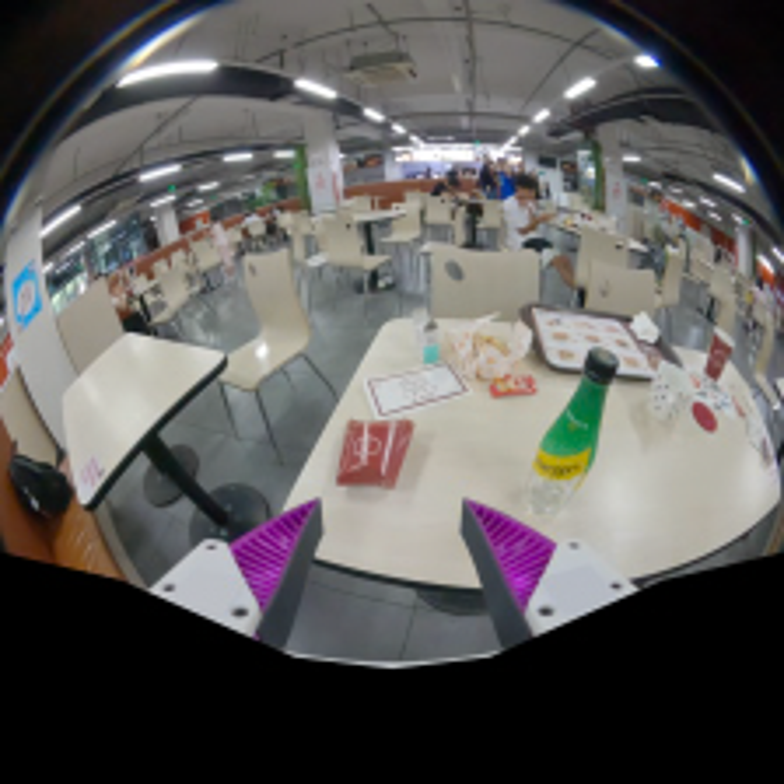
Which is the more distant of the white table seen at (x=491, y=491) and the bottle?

I'd go with the white table.

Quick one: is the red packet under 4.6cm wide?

No.

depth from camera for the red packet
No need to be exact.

Approximately 38cm.

